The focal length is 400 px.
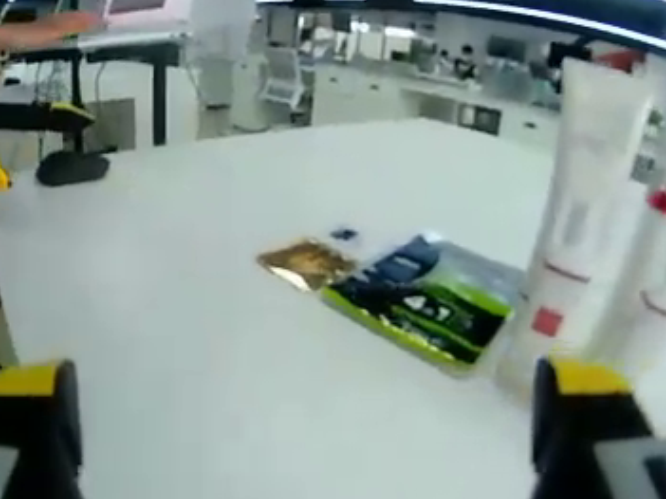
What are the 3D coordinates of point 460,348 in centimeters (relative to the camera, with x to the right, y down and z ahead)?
(8.2, 6.5, 24.4)

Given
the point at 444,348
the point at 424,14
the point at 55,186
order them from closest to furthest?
the point at 444,348 → the point at 55,186 → the point at 424,14

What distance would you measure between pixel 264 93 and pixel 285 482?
11.909 feet

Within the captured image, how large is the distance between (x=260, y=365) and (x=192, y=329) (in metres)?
0.052

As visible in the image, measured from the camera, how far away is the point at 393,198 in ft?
1.598

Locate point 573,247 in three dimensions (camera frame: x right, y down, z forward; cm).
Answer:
(11.8, 0.3, 17.0)

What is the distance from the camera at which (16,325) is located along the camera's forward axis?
19.6 centimetres

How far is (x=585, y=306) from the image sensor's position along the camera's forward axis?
0.177 metres

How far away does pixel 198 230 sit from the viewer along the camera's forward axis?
0.353 meters

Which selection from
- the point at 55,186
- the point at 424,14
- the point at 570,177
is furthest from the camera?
the point at 424,14

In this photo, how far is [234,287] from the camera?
283 millimetres

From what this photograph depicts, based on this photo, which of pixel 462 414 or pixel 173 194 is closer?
pixel 462 414

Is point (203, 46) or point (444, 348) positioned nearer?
point (444, 348)

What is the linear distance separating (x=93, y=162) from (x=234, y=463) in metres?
0.418

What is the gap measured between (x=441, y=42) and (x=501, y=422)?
5.316 meters

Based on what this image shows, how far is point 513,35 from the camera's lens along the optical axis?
4.136 metres

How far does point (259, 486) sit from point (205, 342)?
102 millimetres

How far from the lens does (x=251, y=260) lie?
32.0cm

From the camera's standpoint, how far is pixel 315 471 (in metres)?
0.163

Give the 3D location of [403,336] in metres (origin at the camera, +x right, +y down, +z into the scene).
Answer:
(0.045, 0.057, 0.252)

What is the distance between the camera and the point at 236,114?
3.694 metres

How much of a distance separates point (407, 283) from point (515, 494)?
0.186 m

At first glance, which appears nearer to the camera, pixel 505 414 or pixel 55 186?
pixel 505 414
